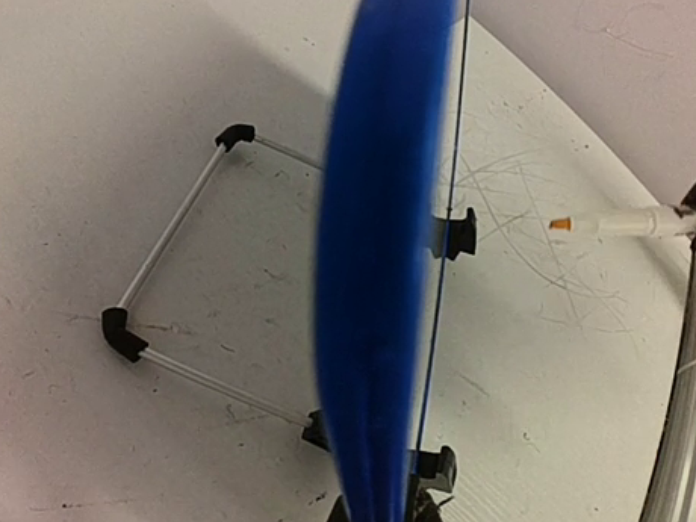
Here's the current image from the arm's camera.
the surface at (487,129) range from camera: 0.464 metres
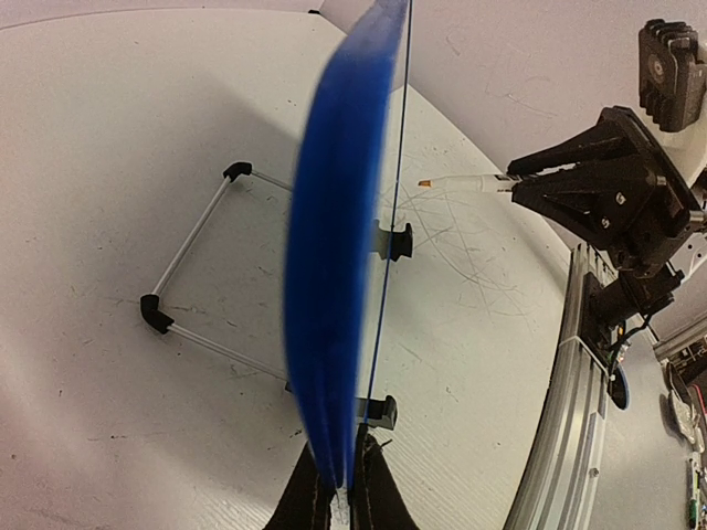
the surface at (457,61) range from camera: 0.625 metres
